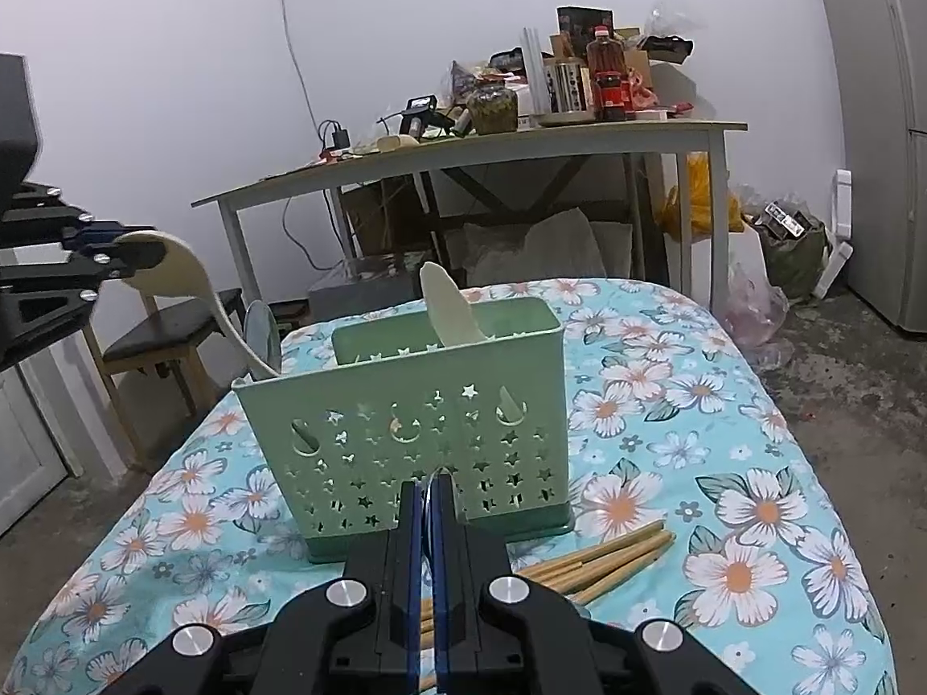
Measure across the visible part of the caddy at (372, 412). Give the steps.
Real size ≈ 17.9 cm
Edge pixels: (250, 426), (565, 391)
Apparent size = sqrt((565 - 250)^2 + (426 - 391)^2) = 317 px
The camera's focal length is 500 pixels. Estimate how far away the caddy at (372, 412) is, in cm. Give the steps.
Distance from the camera = focal length * real size / apparent size = 500 * 17.9 / 317 = 28.2 cm
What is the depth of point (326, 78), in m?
2.115
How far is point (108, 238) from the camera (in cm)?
21.8
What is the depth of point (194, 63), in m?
1.543
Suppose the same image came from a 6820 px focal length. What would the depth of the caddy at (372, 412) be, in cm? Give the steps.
Distance from the camera = focal length * real size / apparent size = 6820 * 17.9 / 317 = 385.1 cm
